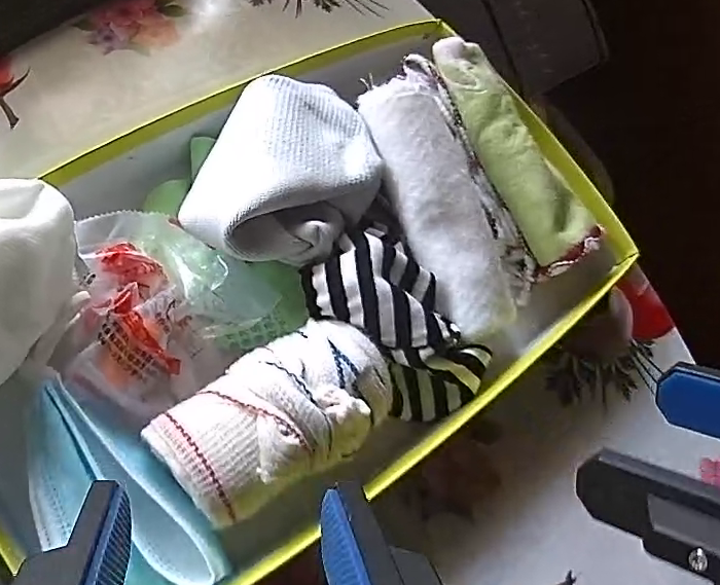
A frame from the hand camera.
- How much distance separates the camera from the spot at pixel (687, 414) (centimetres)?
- Roughly 16.9cm
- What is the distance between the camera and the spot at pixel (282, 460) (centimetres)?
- Roughly 18.1cm
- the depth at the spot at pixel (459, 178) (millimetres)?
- Roughly 236mm
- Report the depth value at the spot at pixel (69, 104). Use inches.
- Roughly 10.1in
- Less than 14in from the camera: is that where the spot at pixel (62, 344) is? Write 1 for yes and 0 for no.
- 1
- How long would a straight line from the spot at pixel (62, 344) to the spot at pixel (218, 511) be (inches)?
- Roughly 3.0in
